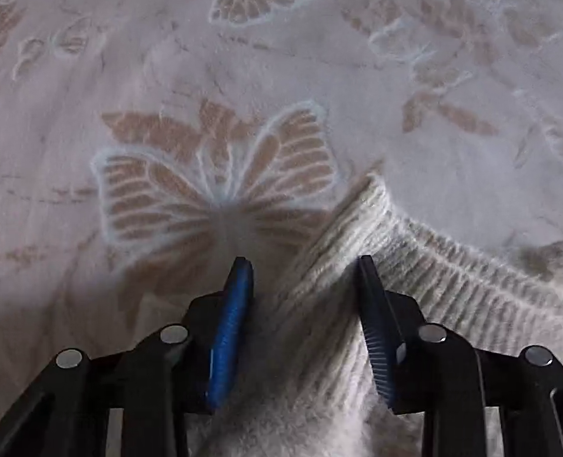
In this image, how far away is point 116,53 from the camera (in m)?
0.183

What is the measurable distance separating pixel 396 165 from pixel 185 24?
15.8cm

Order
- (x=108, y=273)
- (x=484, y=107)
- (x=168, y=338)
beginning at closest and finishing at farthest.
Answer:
(x=168, y=338) < (x=108, y=273) < (x=484, y=107)

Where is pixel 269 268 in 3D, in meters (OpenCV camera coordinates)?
(-0.005, 0.015, 0.135)

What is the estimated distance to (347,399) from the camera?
0.101 m

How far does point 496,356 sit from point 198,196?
0.397 feet

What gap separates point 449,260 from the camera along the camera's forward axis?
12.3cm

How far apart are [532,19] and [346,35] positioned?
23.4 cm

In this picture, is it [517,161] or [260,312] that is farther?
[517,161]

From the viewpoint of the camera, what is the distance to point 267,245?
13.9cm

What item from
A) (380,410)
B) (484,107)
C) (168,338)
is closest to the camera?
(168,338)

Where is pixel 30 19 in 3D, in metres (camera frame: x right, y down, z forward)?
(-0.207, -0.154, 0.199)

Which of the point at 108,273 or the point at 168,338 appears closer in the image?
the point at 168,338

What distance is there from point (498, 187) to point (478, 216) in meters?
0.024

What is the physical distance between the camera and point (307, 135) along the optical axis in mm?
163

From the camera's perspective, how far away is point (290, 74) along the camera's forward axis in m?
0.181

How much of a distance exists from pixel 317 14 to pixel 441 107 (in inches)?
4.22

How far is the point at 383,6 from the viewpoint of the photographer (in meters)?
0.225

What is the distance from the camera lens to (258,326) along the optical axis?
111 mm

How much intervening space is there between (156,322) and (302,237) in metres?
0.064

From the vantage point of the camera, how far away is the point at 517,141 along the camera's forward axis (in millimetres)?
173

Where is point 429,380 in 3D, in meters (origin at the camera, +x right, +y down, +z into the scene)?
(0.031, 0.034, 0.068)

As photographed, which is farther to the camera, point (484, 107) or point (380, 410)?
point (484, 107)
